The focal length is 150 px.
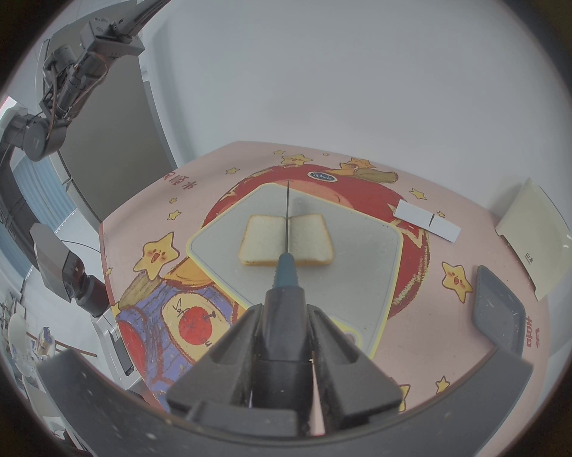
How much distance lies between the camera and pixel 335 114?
0.32 meters

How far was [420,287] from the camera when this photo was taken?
0.16 metres

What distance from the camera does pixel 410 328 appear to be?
12.5 cm

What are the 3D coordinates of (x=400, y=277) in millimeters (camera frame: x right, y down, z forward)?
(159, 68, 178)

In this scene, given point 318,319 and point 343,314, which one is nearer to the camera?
point 318,319

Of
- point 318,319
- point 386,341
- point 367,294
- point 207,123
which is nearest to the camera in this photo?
point 318,319

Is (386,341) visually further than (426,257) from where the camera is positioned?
No

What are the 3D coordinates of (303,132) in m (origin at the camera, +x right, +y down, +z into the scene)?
(0.051, -0.274, 0.398)

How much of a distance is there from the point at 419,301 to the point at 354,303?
0.299 feet

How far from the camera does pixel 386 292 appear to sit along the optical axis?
0.539 ft

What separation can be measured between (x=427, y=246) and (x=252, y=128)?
1.910 feet

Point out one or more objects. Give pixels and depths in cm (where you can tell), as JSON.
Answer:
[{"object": "grey cutting board", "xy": [363, 261], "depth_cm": 20.5}, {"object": "dark knife", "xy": [287, 214]}, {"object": "dark grey tray", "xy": [500, 309]}, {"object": "cream toaster", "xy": [536, 239]}]

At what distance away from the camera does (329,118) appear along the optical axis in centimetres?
33.6

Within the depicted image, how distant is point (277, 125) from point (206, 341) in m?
0.53

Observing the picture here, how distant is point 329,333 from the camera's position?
61 millimetres

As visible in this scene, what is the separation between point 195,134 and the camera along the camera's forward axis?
0.62 meters

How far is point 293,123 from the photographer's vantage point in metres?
0.39

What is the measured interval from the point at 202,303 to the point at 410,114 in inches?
20.51
